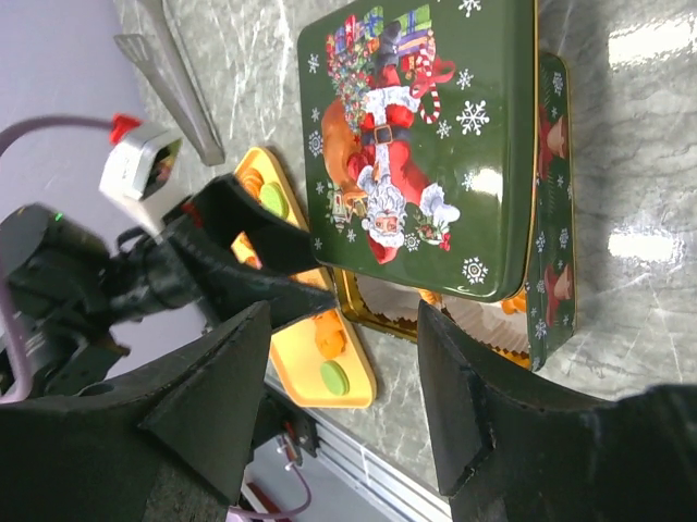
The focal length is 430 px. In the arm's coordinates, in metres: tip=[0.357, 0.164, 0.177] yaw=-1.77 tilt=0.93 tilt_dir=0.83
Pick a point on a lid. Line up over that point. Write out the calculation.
Lid: pixel (419, 114)
Going straight down, the gripper lands at: (504, 237)
Gap right in the image: about -0.060 m
Gap up in the image: about 0.051 m
Image right, in the arm's axes = (cos(yaw), sin(yaw)) = (cos(-1.77), sin(-1.77)) = (-0.198, -0.980)
Image up, in the arm's axes = (-sin(yaw), cos(yaw)) = (0.980, -0.198)
Move = gap right * image right + gap up * image up = -0.060 * (-0.198, -0.980) + 0.051 * (0.980, -0.198) = (0.062, 0.049) m
Goal = tip + move = (0.357, 0.164) + (0.062, 0.049) = (0.419, 0.213) m
Distance to move = sqrt(0.062^2 + 0.049^2) = 0.079 m
Lined up to begin with (within 0.02 m)? 0.079 >= 0.02, so no
